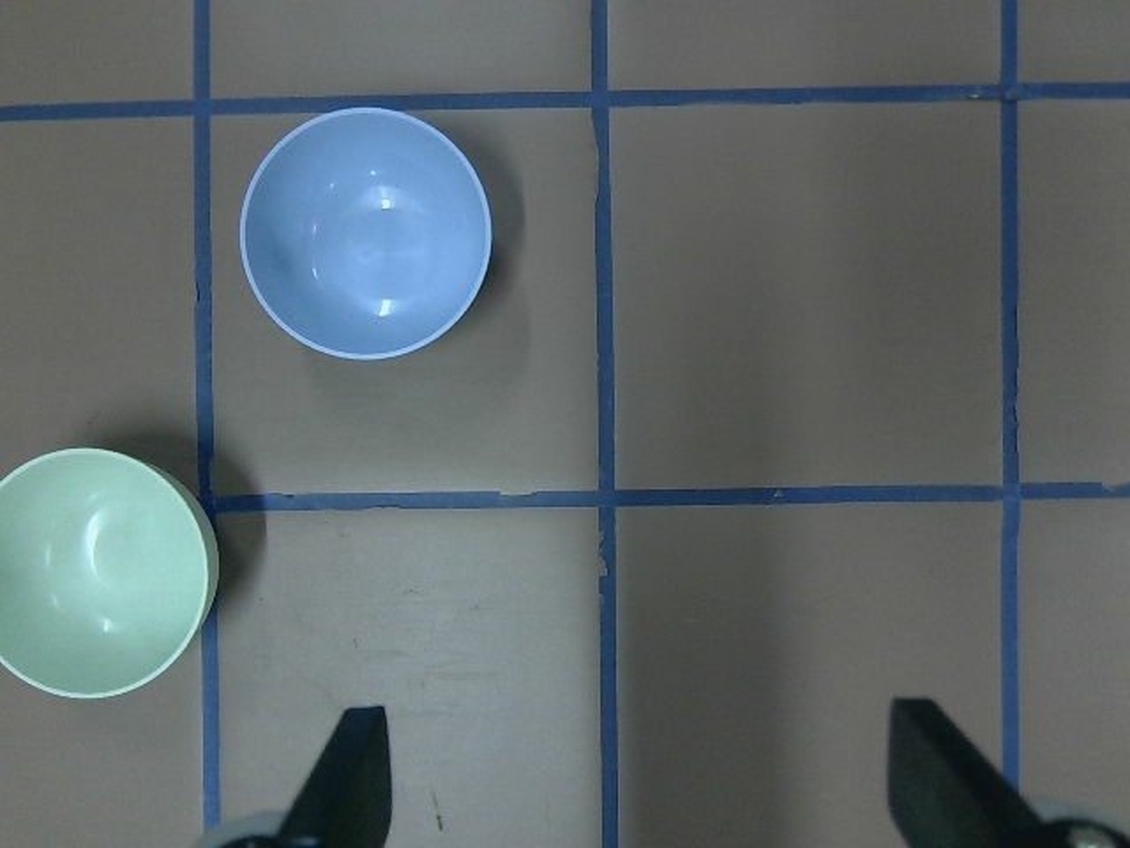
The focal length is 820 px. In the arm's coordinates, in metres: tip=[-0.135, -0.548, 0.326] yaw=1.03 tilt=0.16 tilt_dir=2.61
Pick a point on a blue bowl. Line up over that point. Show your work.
Blue bowl: pixel (366, 212)
Spot straight below the gripper: (597, 547)
Error right in the image ~ -0.134 m
Error up in the image ~ 0.202 m
Image right, in the arm's axes = (cos(yaw), sin(yaw)) = (cos(1.03), sin(1.03)) = (0.515, 0.857)
Image up, in the arm's axes = (-sin(yaw), cos(yaw)) = (-0.857, 0.515)
Move = error right * image right + error up * image up = -0.134 * (0.515, 0.857) + 0.202 * (-0.857, 0.515) = (-0.242, -0.011) m
Goal = tip + move = (-0.135, -0.548) + (-0.242, -0.011) = (-0.377, -0.559) m
Distance to move = sqrt((-0.242)**2 + (-0.011)**2) = 0.242 m
Lined up before the move (within 0.02 m)? 0.242 >= 0.02, so no
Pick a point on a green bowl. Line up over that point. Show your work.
Green bowl: pixel (108, 543)
Spot straight below the gripper: (597, 547)
Error right in the image ~ -0.294 m
Error up in the image ~ 0.009 m
Image right, in the arm's axes = (cos(yaw), sin(yaw)) = (cos(1.03), sin(1.03)) = (0.515, 0.857)
Image up, in the arm's axes = (-sin(yaw), cos(yaw)) = (-0.857, 0.515)
Move = error right * image right + error up * image up = -0.294 * (0.515, 0.857) + 0.009 * (-0.857, 0.515) = (-0.159, -0.247) m
Goal = tip + move = (-0.135, -0.548) + (-0.159, -0.247) = (-0.294, -0.795) m
Distance to move = sqrt((-0.159)**2 + (-0.247)**2) = 0.294 m
Lined up before the move (within 0.02 m)? 0.294 >= 0.02, so no
